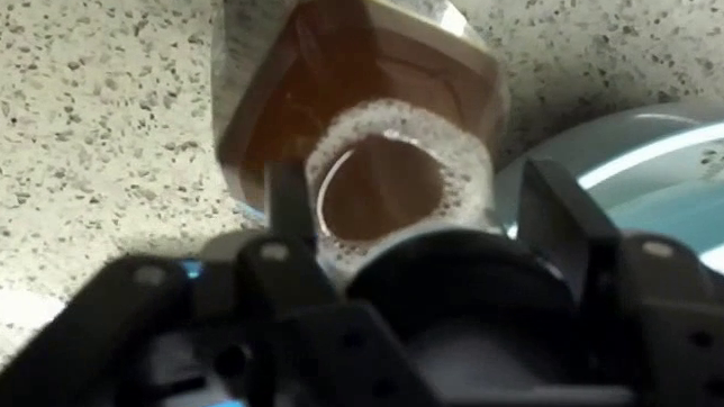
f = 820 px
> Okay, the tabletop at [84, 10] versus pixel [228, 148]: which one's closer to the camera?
Pixel [228, 148], I think.
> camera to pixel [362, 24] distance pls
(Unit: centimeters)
That's 19.1 cm.
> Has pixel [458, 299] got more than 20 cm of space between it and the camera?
no
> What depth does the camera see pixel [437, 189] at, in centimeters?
18.6 cm, roughly.
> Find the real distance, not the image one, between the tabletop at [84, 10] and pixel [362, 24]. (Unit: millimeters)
approx 153 mm
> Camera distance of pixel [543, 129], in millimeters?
Roughly 360 mm from the viewpoint.
